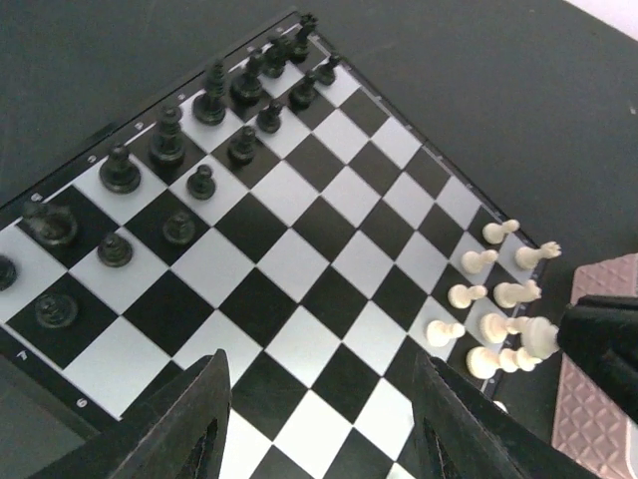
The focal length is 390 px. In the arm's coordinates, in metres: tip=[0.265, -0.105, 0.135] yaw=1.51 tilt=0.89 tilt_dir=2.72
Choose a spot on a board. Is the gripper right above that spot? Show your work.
Board: at (320, 264)
Spot straight below the gripper: (231, 383)
Gap right in the image ≈ 0.045 m
Gap up in the image ≈ 0.066 m
Image right, in the arm's axes = (cos(yaw), sin(yaw)) = (cos(1.51), sin(1.51)) = (0.061, 0.998)
Image up, in the arm's axes = (-sin(yaw), cos(yaw)) = (-0.998, 0.061)
Move = gap right × image right + gap up × image up = 0.045 × (0.061, 0.998) + 0.066 × (-0.998, 0.061) = (-0.063, 0.049) m
Goal = tip + move = (0.265, -0.105) + (-0.063, 0.049) = (0.202, -0.056) m
Length of the move = √((-0.063)² + 0.049²) = 0.080 m
Lined up (within 0.02 m)? 0.080 ≥ 0.02, so no
